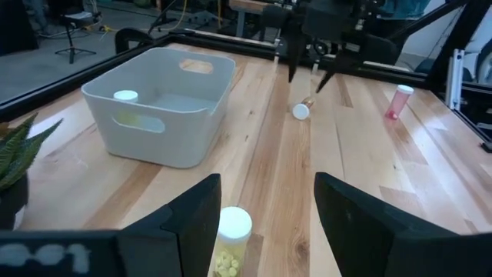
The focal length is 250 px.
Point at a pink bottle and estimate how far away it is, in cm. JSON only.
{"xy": [403, 89], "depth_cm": 46.4}
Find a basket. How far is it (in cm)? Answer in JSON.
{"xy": [157, 130], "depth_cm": 27.7}
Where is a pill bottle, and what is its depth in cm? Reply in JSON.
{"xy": [234, 222], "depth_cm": 18.2}
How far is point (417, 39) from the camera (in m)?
3.437
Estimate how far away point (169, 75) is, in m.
0.435
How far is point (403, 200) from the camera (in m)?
0.309
